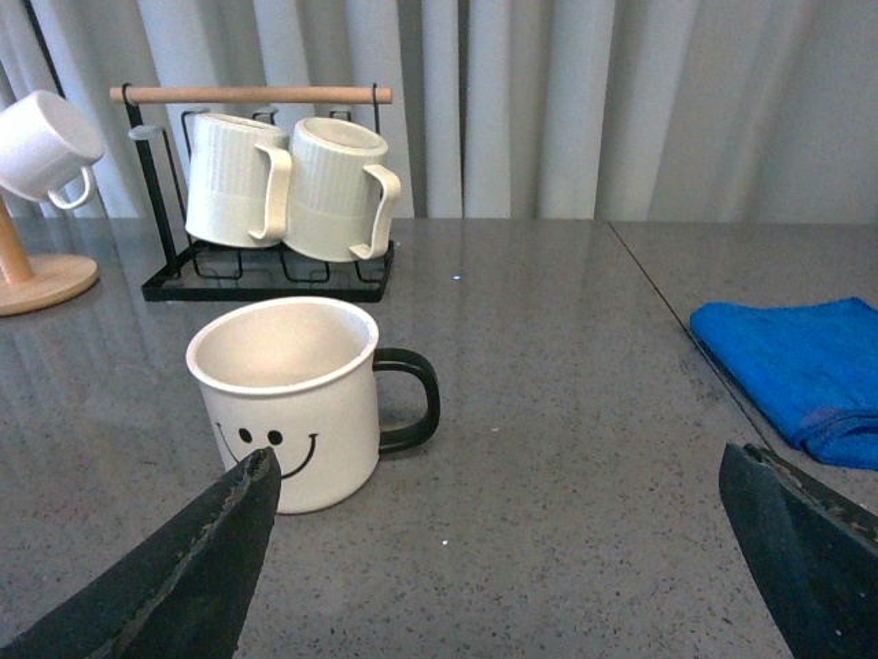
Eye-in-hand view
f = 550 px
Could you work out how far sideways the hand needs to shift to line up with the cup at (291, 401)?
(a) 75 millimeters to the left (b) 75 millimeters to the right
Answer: a
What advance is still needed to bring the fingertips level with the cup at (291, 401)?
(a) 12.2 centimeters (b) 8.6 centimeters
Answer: a
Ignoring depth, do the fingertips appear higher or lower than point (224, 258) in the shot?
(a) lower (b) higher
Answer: a
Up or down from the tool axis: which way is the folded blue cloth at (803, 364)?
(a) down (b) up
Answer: a
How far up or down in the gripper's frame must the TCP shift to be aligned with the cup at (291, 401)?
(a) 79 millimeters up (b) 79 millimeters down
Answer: b
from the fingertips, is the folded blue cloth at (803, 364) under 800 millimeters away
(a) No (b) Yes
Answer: b
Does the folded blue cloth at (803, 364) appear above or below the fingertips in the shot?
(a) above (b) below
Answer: a
